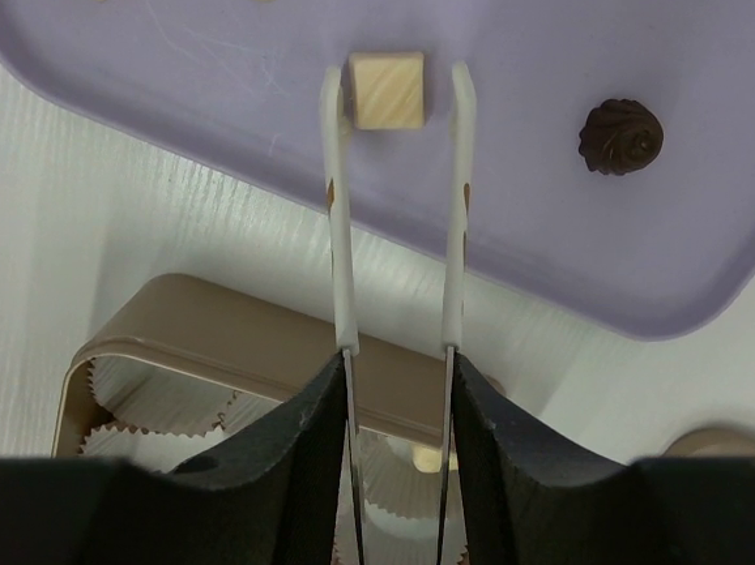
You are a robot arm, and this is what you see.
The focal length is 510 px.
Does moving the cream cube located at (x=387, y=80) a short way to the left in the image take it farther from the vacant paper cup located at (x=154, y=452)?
no
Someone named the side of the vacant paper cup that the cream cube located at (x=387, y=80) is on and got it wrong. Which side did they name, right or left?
left
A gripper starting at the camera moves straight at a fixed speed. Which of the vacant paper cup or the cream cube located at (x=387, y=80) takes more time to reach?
the vacant paper cup
